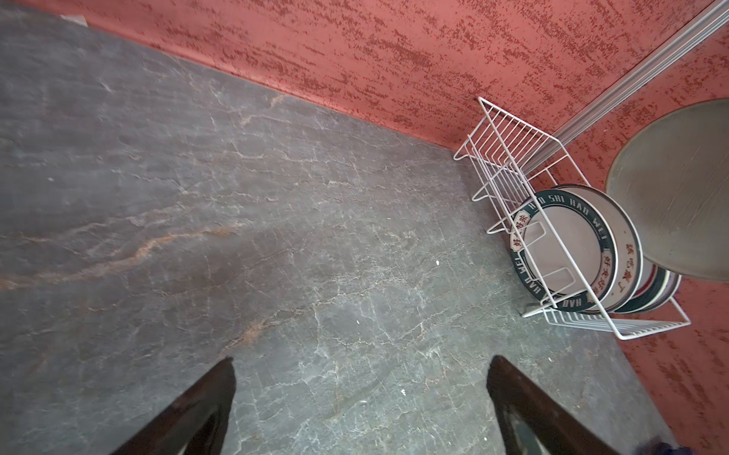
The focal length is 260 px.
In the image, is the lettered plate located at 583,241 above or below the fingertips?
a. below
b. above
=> b. above
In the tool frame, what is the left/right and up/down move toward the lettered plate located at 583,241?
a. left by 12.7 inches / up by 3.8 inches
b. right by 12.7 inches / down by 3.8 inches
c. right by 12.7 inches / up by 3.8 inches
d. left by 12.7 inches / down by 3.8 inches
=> b. right by 12.7 inches / down by 3.8 inches
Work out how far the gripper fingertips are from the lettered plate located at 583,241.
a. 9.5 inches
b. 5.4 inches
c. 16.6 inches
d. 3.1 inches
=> c. 16.6 inches
